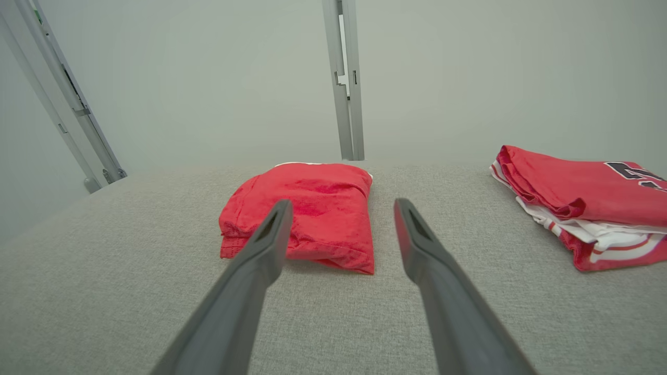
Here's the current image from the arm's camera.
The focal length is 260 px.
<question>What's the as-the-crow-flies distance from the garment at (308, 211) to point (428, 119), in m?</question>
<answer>0.565 m</answer>
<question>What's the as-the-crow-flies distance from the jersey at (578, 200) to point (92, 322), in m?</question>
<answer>0.488 m</answer>
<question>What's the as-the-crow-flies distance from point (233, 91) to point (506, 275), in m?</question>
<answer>0.845 m</answer>
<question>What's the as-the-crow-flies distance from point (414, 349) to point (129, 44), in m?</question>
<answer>1.131 m</answer>
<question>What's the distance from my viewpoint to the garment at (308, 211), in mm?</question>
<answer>276 mm</answer>
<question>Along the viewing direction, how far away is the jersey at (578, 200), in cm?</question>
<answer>23.5 cm</answer>
